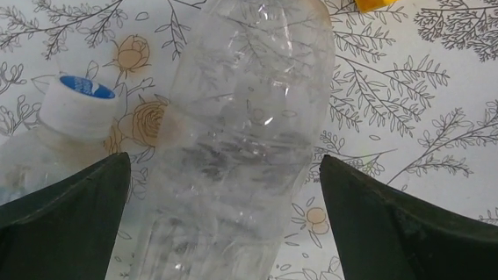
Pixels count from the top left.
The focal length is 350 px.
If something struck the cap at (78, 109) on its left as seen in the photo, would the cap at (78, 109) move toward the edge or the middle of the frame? The middle.
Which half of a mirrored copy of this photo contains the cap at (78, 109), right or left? Right.
